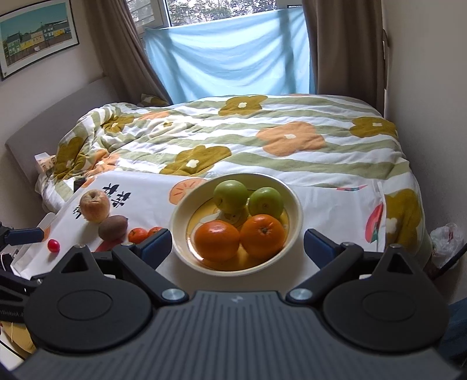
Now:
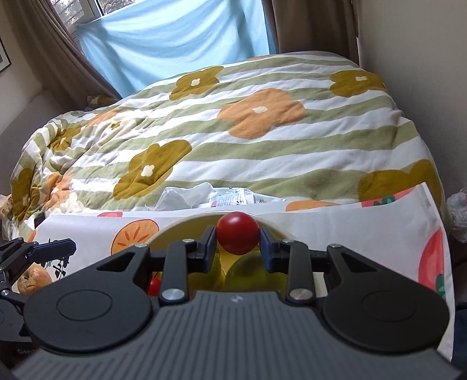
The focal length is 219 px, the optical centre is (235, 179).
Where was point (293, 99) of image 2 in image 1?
[317, 132]
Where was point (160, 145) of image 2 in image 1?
[206, 147]
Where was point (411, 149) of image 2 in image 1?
[400, 181]
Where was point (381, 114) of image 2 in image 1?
[383, 153]
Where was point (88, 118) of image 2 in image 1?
[141, 112]
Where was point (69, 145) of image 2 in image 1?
[120, 130]
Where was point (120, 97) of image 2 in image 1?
[172, 102]
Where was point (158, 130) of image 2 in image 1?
[205, 136]
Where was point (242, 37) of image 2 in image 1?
[288, 73]
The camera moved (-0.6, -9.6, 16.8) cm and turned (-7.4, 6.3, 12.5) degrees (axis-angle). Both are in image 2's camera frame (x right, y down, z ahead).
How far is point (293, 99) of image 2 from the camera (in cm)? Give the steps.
Match in image 1: (317, 132)
Lens distortion: too large to triangulate
Depth ~ 70.7 cm
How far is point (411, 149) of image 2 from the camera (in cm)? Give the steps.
Match in image 1: (400, 181)
Lens distortion: too large to triangulate
Depth ~ 40.6 cm
